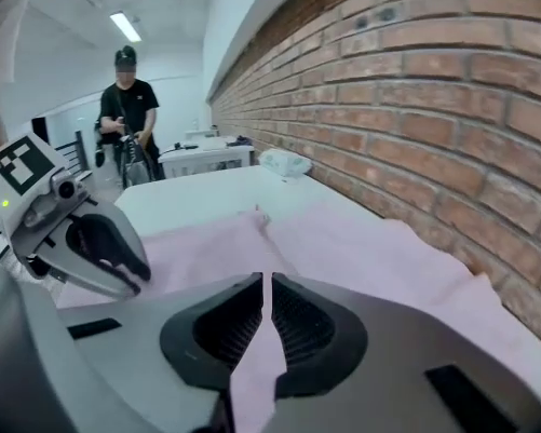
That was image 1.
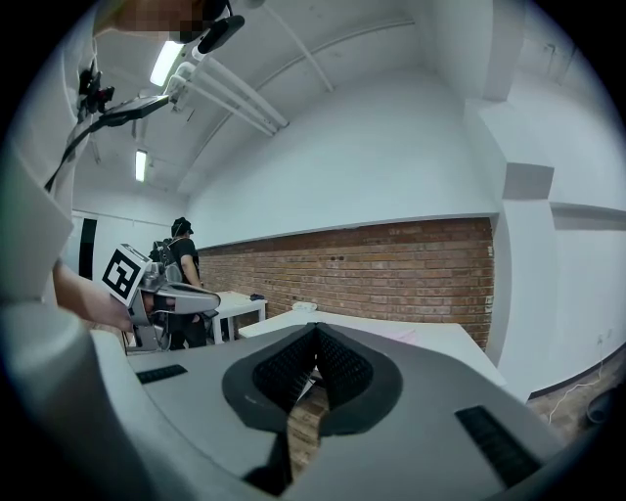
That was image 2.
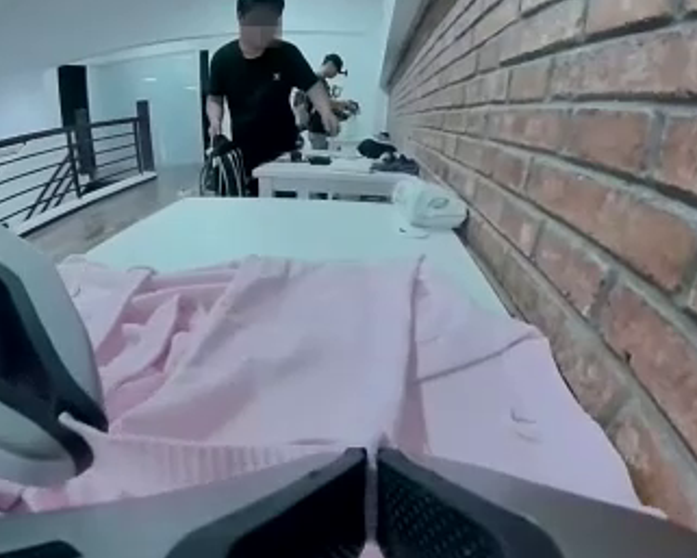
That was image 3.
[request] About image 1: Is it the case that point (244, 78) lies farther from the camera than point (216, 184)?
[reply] Yes.
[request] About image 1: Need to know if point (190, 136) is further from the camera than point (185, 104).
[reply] No.
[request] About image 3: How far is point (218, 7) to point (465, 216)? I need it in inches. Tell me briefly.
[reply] About 200 inches apart.
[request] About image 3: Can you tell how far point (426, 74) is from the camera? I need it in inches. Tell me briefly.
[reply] Somewhere near 43 inches.
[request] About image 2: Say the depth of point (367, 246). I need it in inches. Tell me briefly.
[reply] 41 inches.
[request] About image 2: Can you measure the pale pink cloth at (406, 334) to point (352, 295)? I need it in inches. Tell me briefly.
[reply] Around 18 inches, point to point.
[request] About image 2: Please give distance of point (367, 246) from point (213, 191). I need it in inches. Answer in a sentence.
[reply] I get 112 inches.
